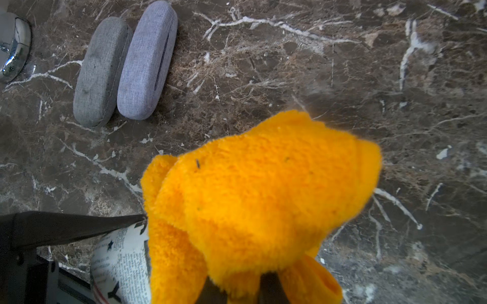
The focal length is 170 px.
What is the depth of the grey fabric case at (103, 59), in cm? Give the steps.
Actual size ≈ 16.0 cm
Opposite edges: (88, 126), (114, 17)
Size in pixels = √((114 - 88)² + (126 - 17)²) = 112 px
Distance from the camera = focal length × actual size / size in pixels = 170 × 16.0 / 112 = 24.3 cm
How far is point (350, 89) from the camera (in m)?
0.187
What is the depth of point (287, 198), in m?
0.064
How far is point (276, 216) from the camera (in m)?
0.062
